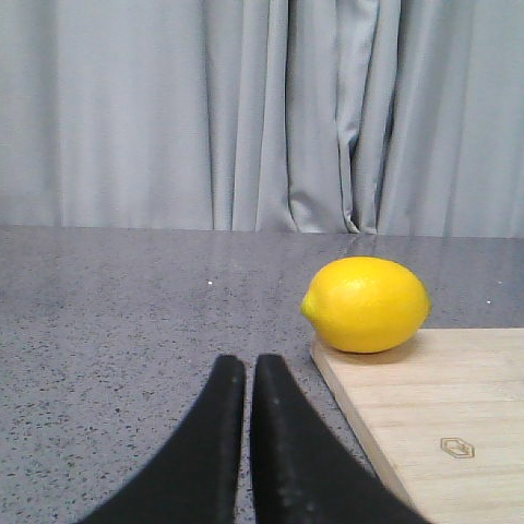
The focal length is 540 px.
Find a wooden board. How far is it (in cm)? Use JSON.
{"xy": [452, 409], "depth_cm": 31.6}
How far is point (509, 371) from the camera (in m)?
0.37
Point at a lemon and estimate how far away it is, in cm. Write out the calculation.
Position in the image: (365, 305)
Edge pixels: (301, 304), (429, 304)
Span in the image = 429 - 301 = 128 px
Real span: about 8.8 cm
Distance from the camera = focal length * real span / span in the image = 540 * 8.8 / 128 = 37.1 cm
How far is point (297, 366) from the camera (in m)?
0.39
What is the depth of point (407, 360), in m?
0.37
